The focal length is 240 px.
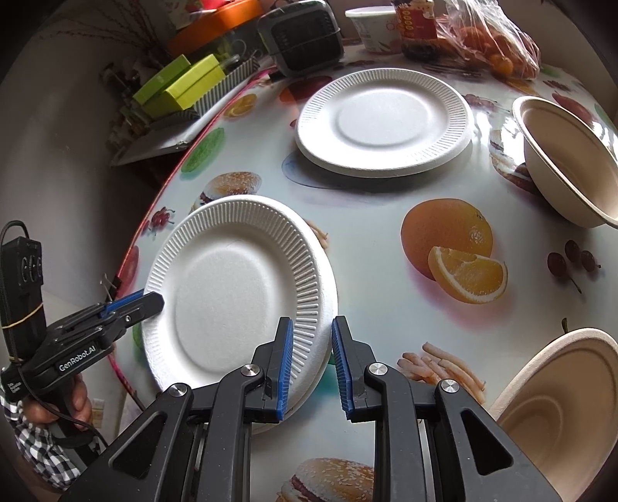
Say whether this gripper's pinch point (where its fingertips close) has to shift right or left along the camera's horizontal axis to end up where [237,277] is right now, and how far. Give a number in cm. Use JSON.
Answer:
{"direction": "left", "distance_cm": 5.2}

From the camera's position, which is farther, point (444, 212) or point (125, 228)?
point (125, 228)

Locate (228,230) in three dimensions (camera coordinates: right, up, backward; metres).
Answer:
(-0.063, 0.026, -0.179)

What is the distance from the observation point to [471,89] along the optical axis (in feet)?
0.59

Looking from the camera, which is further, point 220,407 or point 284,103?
point 284,103

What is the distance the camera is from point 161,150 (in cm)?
43.2

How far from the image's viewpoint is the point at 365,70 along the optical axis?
0.21m

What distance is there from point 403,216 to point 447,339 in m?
0.09

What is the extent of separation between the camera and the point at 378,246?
0.492ft

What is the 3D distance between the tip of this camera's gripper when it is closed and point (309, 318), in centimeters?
0.6

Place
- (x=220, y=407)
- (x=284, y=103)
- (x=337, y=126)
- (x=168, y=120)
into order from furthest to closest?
(x=168, y=120) > (x=284, y=103) > (x=337, y=126) > (x=220, y=407)

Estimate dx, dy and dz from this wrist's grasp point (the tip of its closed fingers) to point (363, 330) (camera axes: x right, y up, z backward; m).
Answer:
(0.031, -0.003, -0.004)

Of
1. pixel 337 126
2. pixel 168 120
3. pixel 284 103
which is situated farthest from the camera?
pixel 168 120

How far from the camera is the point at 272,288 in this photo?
0.506 ft

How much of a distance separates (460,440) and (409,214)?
0.458ft

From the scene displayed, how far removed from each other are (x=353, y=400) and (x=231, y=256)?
13.9 cm

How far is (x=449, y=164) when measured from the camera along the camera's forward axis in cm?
15.3

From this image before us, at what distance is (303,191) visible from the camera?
193mm

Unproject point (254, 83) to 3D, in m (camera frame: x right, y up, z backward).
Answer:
(-0.106, 0.354, -0.361)

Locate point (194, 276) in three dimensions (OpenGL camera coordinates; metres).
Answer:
(-0.094, -0.011, -0.181)

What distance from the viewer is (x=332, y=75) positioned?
27.7 cm

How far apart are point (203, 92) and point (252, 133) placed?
311 mm

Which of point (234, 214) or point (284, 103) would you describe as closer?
point (234, 214)

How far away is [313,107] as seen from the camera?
219 millimetres

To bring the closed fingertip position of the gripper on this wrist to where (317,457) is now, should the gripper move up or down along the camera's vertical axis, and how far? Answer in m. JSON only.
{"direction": "down", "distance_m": 0.082}

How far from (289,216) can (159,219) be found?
0.23 m

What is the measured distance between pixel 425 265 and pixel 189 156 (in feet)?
1.16
